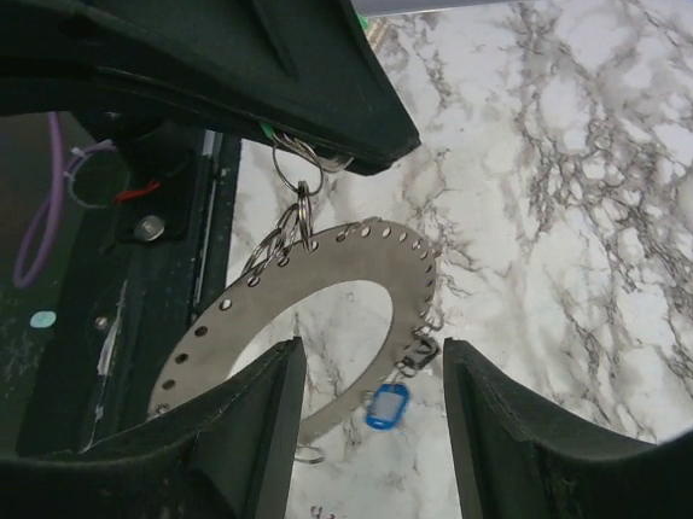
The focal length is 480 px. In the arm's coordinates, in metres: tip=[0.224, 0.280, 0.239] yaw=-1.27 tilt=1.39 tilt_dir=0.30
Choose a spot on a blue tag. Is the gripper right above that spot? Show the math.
Blue tag: at (390, 417)
Spot straight below the gripper: (394, 471)
Error right in the image ≈ -0.001 m
Error up in the image ≈ 0.039 m
Image right, in the arm's axes = (cos(yaw), sin(yaw)) = (cos(-1.27), sin(-1.27)) = (0.296, -0.955)
Image up, in the arm's axes = (-sin(yaw), cos(yaw)) = (0.955, 0.296)
Move = error right · image right + error up · image up = -0.001 · (0.296, -0.955) + 0.039 · (0.955, 0.296) = (0.037, 0.012) m
Goal = tip + move = (0.224, 0.280) + (0.037, 0.012) = (0.261, 0.292) m
Distance to move = √(0.037² + 0.012²) = 0.039 m
Lined up (within 0.02 m)? 0.039 ≥ 0.02, so no
